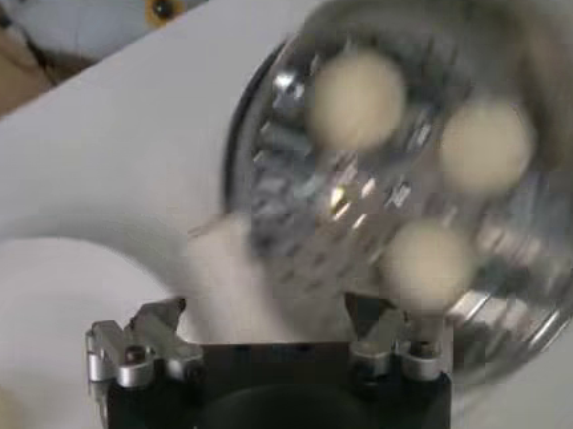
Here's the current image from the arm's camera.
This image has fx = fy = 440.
(1) Report the depth value at the spot at pixel [339, 65]. No need to be exact. Spell it out.
Solution: three hundred twenty-seven millimetres
(2) what is distance of the steamer @ [571, 278] to the camera
No need to be exact. Spell it out.
Solution: three hundred sixty-one millimetres
(3) Quick sanity check: the spot at pixel [557, 33] more than 200 millimetres out from the camera?
Solution: yes
(4) So how far away from us is the spot at pixel [72, 237] in this picture? No need to be exact. Spell it out.
Solution: four hundred fifty millimetres
(5) Between the spot at pixel [172, 140] and the spot at pixel [481, 104], what's closest to the camera?
Solution: the spot at pixel [481, 104]
(6) Which of the spot at pixel [305, 336] and the spot at pixel [19, 25] is at the greater distance from the camera?
Solution: the spot at pixel [19, 25]
